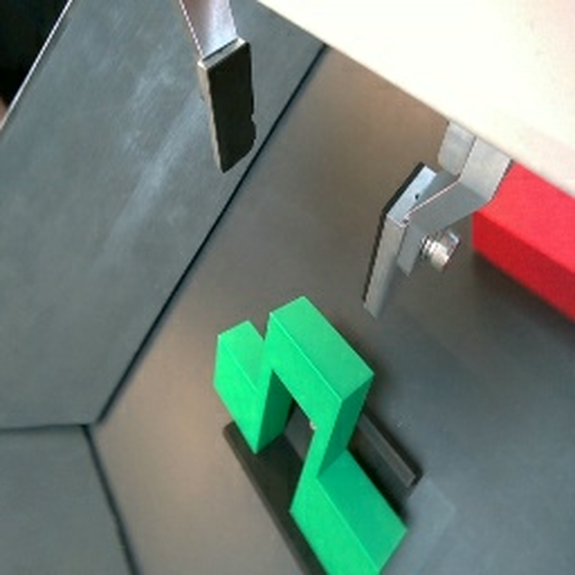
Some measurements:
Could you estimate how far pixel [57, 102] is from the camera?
Somewhere near 0.346m.
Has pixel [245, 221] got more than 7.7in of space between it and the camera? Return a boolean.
true
